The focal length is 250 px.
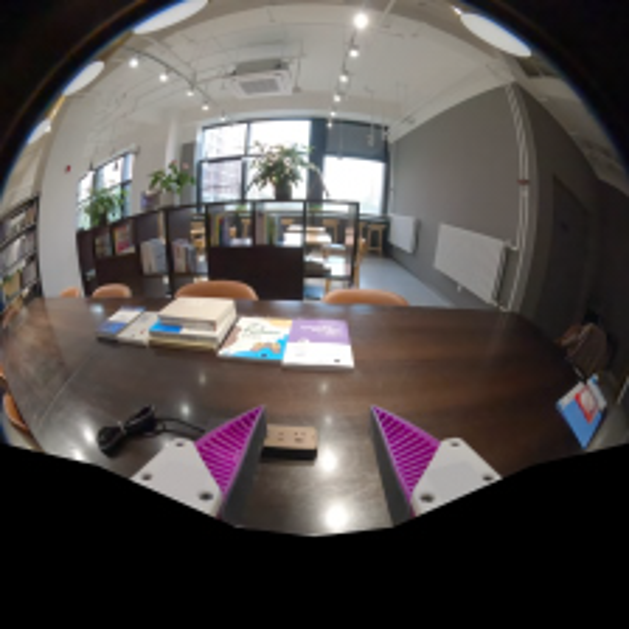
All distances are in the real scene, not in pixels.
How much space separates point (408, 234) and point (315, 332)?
455.2cm

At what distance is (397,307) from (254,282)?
121.2 cm

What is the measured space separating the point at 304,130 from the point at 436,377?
6.686 meters

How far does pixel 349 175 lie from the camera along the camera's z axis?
553.5 cm

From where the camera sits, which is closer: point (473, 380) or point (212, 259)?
point (473, 380)

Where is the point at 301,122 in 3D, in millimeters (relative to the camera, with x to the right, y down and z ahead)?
(-344, -5016, 4958)

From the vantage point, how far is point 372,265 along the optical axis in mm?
5130

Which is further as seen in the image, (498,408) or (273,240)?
(273,240)

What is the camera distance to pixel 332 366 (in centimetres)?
65.5

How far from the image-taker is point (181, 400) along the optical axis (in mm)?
507

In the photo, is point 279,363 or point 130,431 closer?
point 130,431

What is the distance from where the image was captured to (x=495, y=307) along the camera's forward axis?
2195 mm

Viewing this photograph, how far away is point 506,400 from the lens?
0.511 meters

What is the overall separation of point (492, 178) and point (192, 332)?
3.237 metres

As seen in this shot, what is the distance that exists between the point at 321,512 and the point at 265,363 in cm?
44.0

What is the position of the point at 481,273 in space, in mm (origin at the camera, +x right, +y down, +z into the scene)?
(1955, -469, 2372)

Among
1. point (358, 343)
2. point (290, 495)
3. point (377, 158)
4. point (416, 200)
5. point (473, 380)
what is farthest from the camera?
point (377, 158)

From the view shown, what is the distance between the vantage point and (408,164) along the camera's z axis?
428.4cm

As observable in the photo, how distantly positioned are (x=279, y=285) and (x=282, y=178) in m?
0.850

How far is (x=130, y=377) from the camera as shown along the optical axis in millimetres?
541

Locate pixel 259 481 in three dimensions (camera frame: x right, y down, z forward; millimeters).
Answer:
(-98, 296, 351)

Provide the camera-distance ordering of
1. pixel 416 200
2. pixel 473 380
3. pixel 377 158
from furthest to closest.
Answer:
pixel 377 158 → pixel 416 200 → pixel 473 380

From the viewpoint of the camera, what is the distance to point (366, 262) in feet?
17.570
